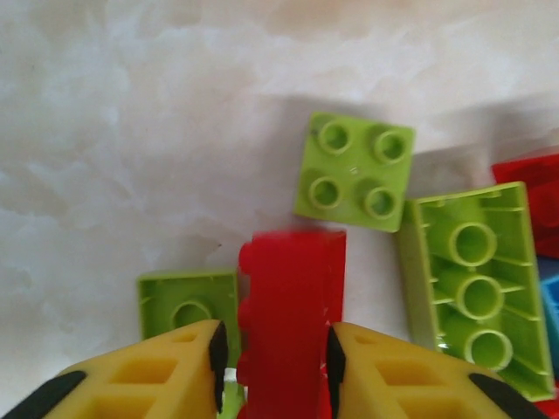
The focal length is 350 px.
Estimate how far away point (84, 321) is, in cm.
12.2
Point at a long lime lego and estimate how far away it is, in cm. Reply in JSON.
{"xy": [476, 279], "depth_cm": 10.4}
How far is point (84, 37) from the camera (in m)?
0.120
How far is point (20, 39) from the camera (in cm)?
12.0
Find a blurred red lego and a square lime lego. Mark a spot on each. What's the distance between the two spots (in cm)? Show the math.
Blurred red lego: pixel (291, 314), depth ≈ 7.6 cm
Square lime lego: pixel (358, 170), depth ≈ 10.0 cm
Difference in the image plane ≈ 4.1 cm
Depth difference = 10.0 - 7.6 = 2.4 cm
Straight-line distance = √(difference in the image plane² + depth difference²) = √(4.1² + 2.4²) = 4.8 cm
